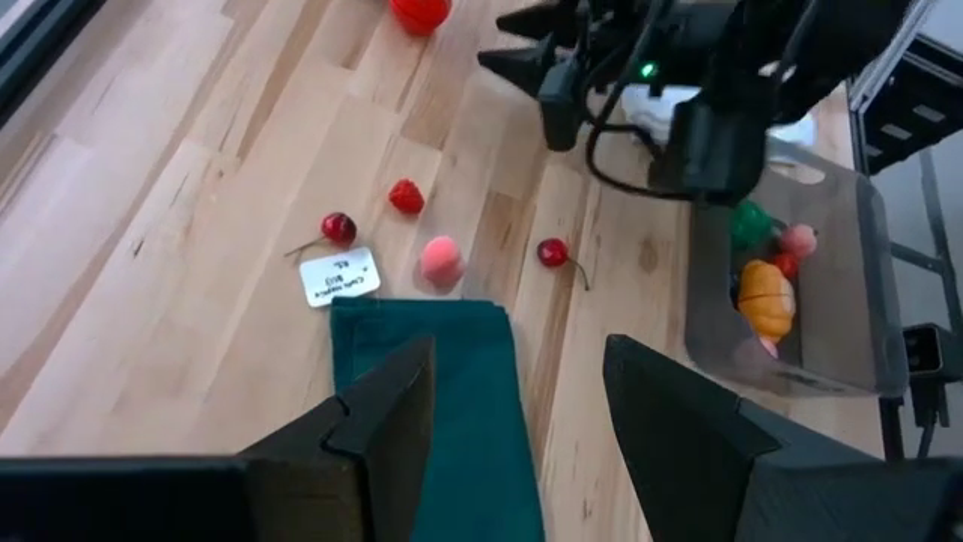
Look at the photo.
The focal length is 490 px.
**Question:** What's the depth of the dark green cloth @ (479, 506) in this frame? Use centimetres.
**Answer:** ~31.1 centimetres

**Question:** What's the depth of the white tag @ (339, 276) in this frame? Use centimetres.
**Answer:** ~34.2 centimetres

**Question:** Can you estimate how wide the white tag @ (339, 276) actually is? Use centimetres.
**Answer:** ~3.1 centimetres

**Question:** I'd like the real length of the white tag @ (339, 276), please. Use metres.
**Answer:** ~0.049 metres

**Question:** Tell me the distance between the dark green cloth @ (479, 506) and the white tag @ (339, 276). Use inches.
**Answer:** ~7.1 inches

